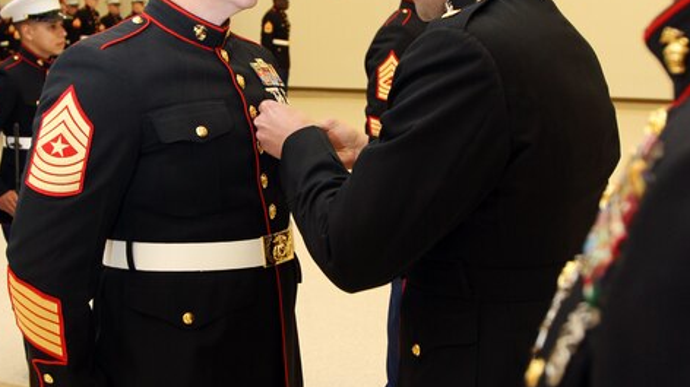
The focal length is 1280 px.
Prompt: Give me the longest visible dimension of the military badge at (60, 149). (in metres) Reply in plain English.
Response: Roughly 0.15 m.

Prompt: With the gripper opened to 0.03 m, will the military badge at (60, 149) fit between the fingers?
Response: No

Prompt: What's the depth to the military badge at (60, 149)? (in metres) Reply in plain English.
Response: Approximately 1.75 m.

